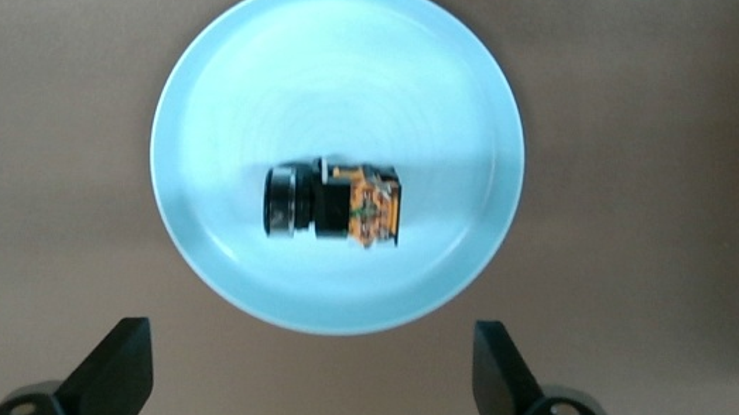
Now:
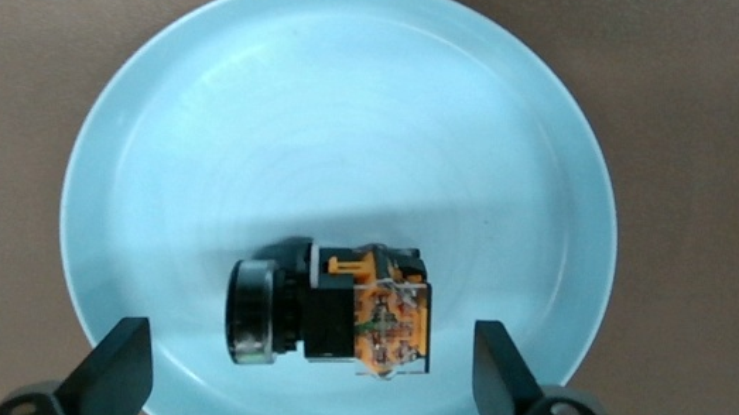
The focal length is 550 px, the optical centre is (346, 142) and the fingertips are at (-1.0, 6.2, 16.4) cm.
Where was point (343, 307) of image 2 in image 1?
[343, 198]
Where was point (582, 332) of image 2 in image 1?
[499, 229]
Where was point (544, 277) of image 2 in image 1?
[478, 190]
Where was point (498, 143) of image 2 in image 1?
[451, 97]
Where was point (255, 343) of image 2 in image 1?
[283, 220]
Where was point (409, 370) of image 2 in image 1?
[384, 244]
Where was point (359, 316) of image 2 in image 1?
[353, 204]
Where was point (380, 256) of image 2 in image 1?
[368, 169]
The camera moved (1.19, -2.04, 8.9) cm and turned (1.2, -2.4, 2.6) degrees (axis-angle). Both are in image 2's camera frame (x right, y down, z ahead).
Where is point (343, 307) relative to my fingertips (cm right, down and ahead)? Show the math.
Match in image 1: (343, 198)
Lens distortion: small
Corrected for the turn = (343, 198) rotated by (-1.2, 2.4, -2.6) degrees = (369, 209)
Shift in y = 209 - 307 = -98 px
Pixels from centre = 209 - 142 = 67 px
Depth = (focal length · move down - pixels from centre · move ahead) / shift = (550 · (-2.04) - 67 · 8.9) / (-98) = (-1122 - 596.3) / (-98) = -1718.3 / (-98) = 17.5 cm
Right of the camera = (x - centre x) · depth / focal length = (343 - 346) · 17.5 / 550 = -0.1 cm
Down from the camera = (y - centre y) · depth / focal length = (307 - 142) · 17.5 / 550 = 5.2 cm
From the fingertips = (right, down, depth) - fingertips = (-0.1, 5.2, 17.5) - (-1.0, 6.2, 16.4) = (0.9, -1.0, 1.1) cm
Between the fingers? maybe
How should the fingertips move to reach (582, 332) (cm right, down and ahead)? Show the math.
Match in image 1: (499, 229)
Lens distortion: small
Corrected for the turn = (499, 229) rotated by (-1.2, 2.4, -2.6) degrees = (529, 234)
Shift in y = 234 - 332 = -98 px
Pixels from centre = 234 - 142 = 92 px
Depth = (focal length · move down - pixels from centre · move ahead) / shift = (550 · (-2.04) - 92 · 8.9) / (-98) = (-1122 - 818.8) / (-98) = -1940.8 / (-98) = 19.8 cm
Right of the camera = (x - centre x) · depth / focal length = (582 - 346) · 19.8 / 550 = 8.5 cm
Down from the camera = (y - centre y) · depth / focal length = (332 - 142) · 19.8 / 550 = 6.8 cm
From the fingertips = (right, down, depth) - fingertips = (8.5, 6.8, 19.8) - (-1.0, 6.2, 16.4) = (9.5, 0.6, 3.4) cm
Between the fingers? no
